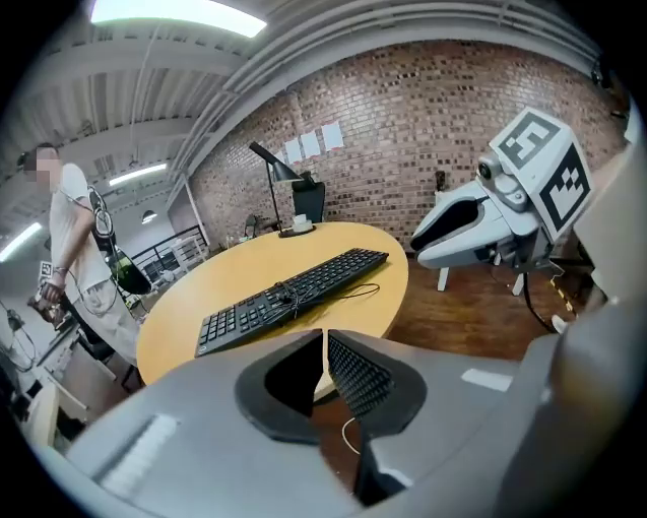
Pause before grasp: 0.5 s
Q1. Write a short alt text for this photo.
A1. A wrist camera view of a robot gripper facing a round table in a room with a brick wall.

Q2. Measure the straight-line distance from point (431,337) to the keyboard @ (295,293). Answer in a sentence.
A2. From point (431,337) to the keyboard @ (295,293) it is 105.4 centimeters.

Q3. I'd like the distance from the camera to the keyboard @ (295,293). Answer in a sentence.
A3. From the viewpoint of this photo, the keyboard @ (295,293) is 30.5 centimeters away.

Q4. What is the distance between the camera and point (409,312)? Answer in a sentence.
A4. The camera sees point (409,312) at a depth of 107.9 centimeters.

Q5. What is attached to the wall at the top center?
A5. Sheets of white paper are attached to the wall.

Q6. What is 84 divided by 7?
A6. 12

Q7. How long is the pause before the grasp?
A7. 0.5 seconds

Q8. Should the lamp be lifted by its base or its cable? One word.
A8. Base

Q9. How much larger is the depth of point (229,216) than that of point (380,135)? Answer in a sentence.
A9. Subtracting the depth of point (380,135) from that of point (229,216) gives 185.5 centimeters.

